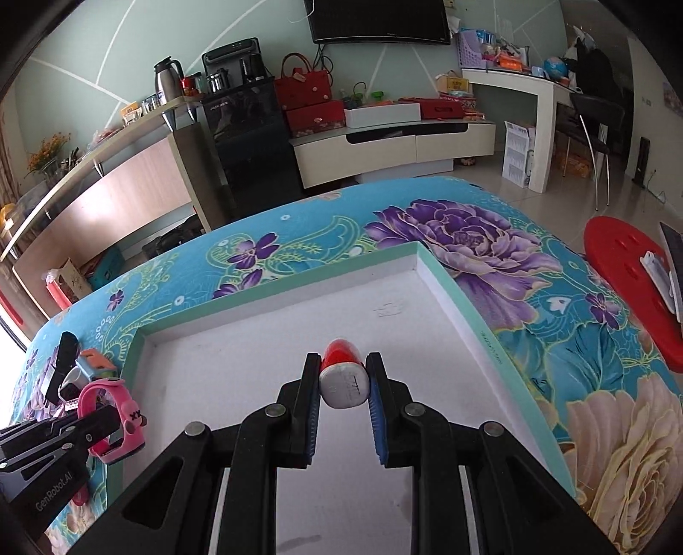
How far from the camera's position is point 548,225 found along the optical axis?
0.97 meters

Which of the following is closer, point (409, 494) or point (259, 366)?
point (409, 494)

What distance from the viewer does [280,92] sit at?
102.1 centimetres

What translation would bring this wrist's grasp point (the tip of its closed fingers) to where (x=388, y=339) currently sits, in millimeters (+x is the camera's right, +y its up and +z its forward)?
(35, 2, 62)

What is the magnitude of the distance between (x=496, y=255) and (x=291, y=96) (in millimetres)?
1340

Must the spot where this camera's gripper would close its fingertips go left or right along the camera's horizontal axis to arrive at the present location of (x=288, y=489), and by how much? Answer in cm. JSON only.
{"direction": "left", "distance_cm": 3.3}

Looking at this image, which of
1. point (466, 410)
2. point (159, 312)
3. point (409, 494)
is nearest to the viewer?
point (409, 494)

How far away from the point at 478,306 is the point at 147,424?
0.996 ft

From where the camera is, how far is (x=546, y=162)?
1.04 meters

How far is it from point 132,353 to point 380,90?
1758mm

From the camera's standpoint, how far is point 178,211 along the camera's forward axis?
1336 mm

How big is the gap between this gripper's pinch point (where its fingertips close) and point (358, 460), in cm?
6.3

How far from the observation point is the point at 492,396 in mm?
142

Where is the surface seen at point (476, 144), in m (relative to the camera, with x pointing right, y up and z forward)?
(0.874, 0.953, 1.315)

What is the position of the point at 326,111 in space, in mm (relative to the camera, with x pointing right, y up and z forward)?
(-73, 955, 1133)

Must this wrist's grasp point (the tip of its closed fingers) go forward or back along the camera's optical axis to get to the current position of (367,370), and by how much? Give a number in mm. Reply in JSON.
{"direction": "back", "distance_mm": 20}

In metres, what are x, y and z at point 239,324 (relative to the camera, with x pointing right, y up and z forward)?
(-0.092, -0.028, 0.227)

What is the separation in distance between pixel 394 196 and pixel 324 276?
189 mm

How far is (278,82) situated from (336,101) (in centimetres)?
32.8

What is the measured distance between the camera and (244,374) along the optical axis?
0.19 meters

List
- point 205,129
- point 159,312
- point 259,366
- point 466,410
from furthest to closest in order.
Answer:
point 205,129
point 159,312
point 259,366
point 466,410

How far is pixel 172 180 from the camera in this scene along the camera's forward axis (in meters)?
1.07

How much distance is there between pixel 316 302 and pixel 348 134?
3.870 feet

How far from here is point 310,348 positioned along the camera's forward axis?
0.20 metres

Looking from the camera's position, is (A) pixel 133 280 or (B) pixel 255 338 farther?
(A) pixel 133 280

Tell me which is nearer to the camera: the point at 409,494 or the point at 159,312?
the point at 409,494

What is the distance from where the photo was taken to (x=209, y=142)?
1128mm
